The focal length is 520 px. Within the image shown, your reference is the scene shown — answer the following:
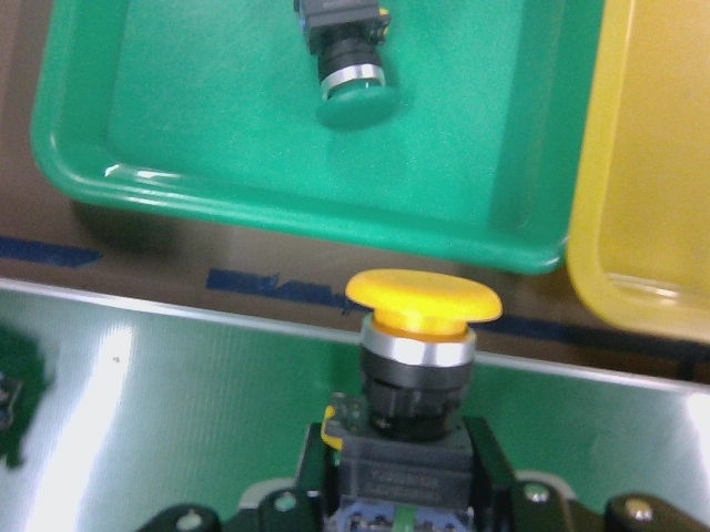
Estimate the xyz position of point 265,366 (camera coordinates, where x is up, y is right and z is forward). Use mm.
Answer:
(-35, -32, 180)

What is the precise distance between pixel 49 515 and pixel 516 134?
0.828 feet

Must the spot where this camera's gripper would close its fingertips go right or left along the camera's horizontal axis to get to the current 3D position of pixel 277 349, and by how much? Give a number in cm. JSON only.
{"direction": "left", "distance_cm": 4.0}

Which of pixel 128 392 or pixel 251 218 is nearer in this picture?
pixel 128 392

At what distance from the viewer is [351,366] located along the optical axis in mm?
183

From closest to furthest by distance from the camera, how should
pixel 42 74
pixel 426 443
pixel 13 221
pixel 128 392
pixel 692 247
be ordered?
pixel 426 443 < pixel 128 392 < pixel 42 74 < pixel 13 221 < pixel 692 247

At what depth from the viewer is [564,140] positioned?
0.25 m

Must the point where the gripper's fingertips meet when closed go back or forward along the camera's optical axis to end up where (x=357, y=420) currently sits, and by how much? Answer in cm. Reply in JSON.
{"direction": "back", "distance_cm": 2.1}

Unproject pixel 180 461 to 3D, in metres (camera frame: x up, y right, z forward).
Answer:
(-0.068, -0.061, 0.178)

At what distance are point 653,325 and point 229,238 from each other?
0.655 feet

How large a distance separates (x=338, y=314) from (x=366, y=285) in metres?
0.11

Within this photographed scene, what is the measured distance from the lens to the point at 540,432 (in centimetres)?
18.9

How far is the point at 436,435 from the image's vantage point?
0.13 metres

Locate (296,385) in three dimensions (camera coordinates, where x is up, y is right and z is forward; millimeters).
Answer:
(-42, -21, 181)

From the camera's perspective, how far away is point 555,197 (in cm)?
24.5

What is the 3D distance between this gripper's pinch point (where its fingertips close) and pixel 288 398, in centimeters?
4.3

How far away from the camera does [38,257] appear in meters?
0.24

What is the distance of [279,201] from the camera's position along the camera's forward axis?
0.767 ft

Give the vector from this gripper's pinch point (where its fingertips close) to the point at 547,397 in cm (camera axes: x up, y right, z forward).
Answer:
(1.0, 5.8, 2.9)

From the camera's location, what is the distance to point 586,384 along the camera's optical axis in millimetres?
190

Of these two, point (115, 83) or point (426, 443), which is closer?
point (426, 443)

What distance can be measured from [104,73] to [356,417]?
198 mm

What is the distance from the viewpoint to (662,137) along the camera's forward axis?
0.861 ft

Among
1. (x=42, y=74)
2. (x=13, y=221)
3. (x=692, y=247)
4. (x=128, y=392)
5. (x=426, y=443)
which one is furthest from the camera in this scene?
(x=692, y=247)

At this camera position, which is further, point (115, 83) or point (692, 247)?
point (692, 247)

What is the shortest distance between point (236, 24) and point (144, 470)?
0.654 feet

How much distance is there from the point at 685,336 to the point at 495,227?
9.8 cm
